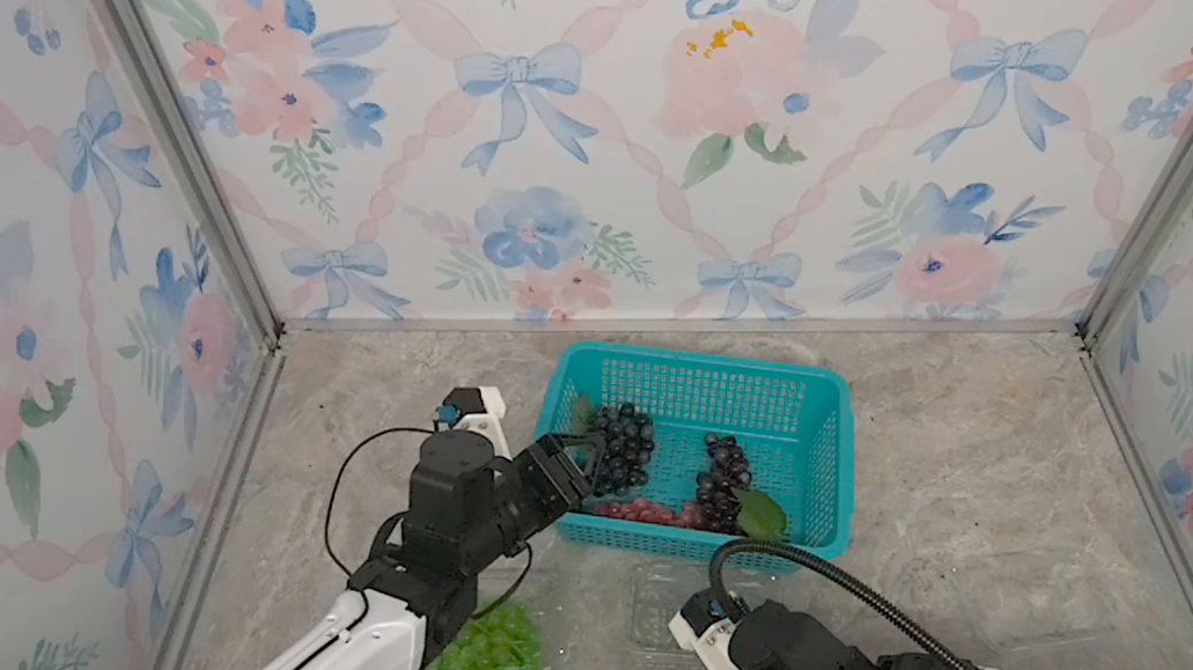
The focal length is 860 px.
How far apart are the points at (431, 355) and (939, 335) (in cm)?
71.8
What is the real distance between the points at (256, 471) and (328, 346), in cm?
21.7
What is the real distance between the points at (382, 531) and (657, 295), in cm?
66.2
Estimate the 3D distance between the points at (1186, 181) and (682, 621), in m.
0.832
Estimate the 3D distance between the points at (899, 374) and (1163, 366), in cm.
32.6
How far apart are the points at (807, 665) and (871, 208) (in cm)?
71.5
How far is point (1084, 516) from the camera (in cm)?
103.9
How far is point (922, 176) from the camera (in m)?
1.079
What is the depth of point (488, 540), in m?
0.708
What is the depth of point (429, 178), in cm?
107.9
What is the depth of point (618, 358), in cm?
107.1
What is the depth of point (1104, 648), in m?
0.935
